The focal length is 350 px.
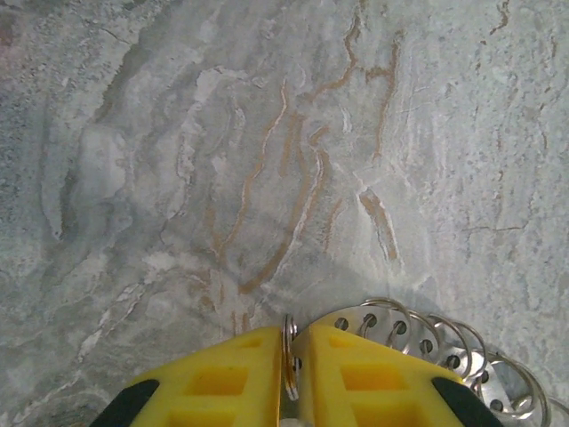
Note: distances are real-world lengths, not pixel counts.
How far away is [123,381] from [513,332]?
124mm

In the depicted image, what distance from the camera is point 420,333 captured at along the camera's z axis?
10.8 centimetres

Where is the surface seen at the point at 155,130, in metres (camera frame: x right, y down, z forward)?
(-0.044, -0.028, 0.115)

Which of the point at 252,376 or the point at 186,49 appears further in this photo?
the point at 186,49

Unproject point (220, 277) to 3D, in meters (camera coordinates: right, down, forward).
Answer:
(-0.021, 0.020, 0.110)

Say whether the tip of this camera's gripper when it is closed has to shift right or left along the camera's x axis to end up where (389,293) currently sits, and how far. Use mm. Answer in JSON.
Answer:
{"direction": "right", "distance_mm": 31}

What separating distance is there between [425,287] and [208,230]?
0.072 metres

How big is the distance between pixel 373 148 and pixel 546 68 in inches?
2.79

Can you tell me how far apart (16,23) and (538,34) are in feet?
0.599

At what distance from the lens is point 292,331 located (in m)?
0.108

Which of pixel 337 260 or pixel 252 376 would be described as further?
pixel 337 260

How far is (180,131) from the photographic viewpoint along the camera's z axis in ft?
0.377

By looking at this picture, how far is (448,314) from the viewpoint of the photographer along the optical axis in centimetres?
11.2

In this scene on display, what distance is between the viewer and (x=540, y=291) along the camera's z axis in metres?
0.114

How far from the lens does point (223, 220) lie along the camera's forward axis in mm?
112

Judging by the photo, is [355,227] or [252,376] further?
[355,227]

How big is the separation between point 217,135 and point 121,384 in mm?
83

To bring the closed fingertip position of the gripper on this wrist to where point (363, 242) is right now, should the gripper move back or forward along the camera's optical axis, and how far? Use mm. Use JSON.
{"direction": "forward", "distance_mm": 21}

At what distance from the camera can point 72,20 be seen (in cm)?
11.8

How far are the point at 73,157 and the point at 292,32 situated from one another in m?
0.085

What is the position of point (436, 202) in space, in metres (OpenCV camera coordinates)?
(0.049, -0.004, 0.116)

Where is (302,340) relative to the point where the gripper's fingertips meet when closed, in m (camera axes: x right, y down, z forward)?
(0.003, 0.004, 0.014)

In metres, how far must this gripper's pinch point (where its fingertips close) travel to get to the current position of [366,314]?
0.028

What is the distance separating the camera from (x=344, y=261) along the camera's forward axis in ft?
0.369

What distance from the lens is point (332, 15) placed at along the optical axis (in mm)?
122
